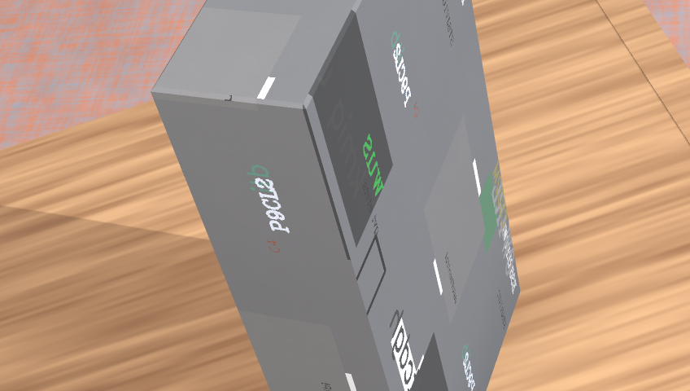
I'm wondering how far the spot at (679, 269) is from the spot at (246, 170). Give it in inches. Reply in plain English. Answer: distance from the spot at (246, 170) to the spot at (679, 269) is roughly 8.0 inches
Say which is more distant from the camera: the spot at (679, 269) or the spot at (393, 31). Reply in plain English. Answer: Between the spot at (393, 31) and the spot at (679, 269), the one that lies farther from the camera is the spot at (679, 269).
Work out how far the spot at (246, 170) is from the camera's viewpoint. Give it in inches. Reply in plain English. Answer: In camera coordinates, the spot at (246, 170) has a depth of 12.2 inches.
